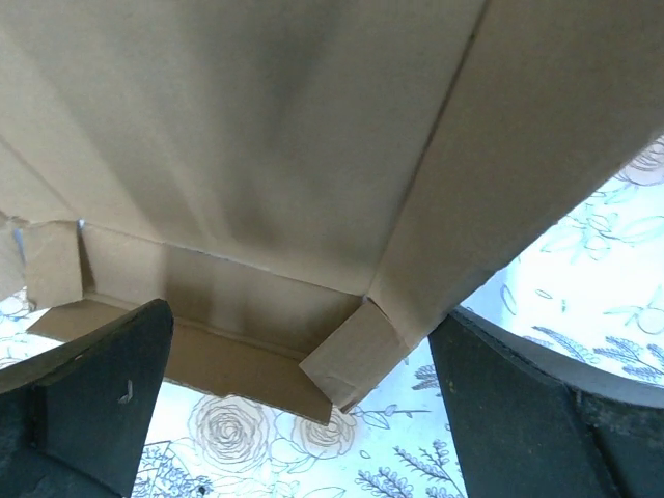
Operator: Compared to the box at (279, 163), does the cardboard strip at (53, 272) lie to the left or the right in this wrist-camera image?
Robot: Left
Operator: Taking the cardboard strip as the reference, is the box at (279, 163) closer or farther from the camera's point of view?
Robot: Closer
Operator: To get the box at (279, 163) onto the cardboard strip, is the required image direction down or up?
Robot: Down
